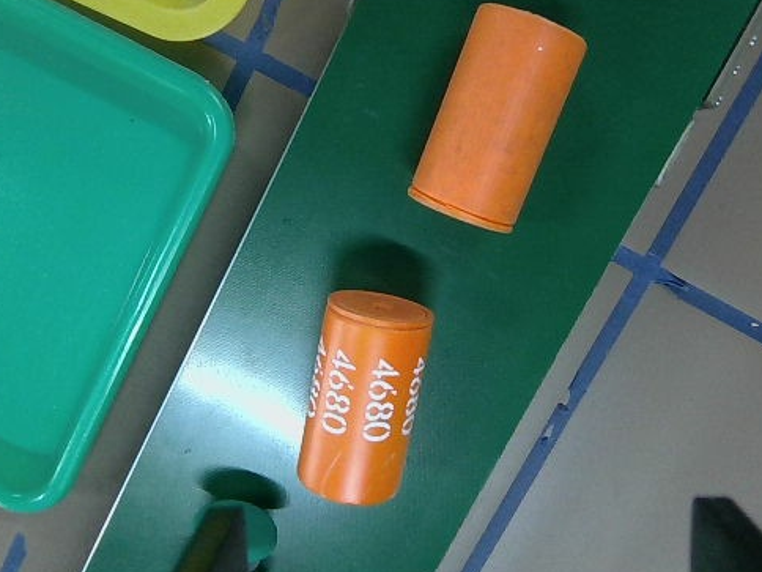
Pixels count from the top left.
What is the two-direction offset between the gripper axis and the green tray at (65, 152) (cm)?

left 19.1 cm, then up 8.6 cm

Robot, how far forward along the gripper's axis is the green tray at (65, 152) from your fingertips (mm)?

roughly 229 mm

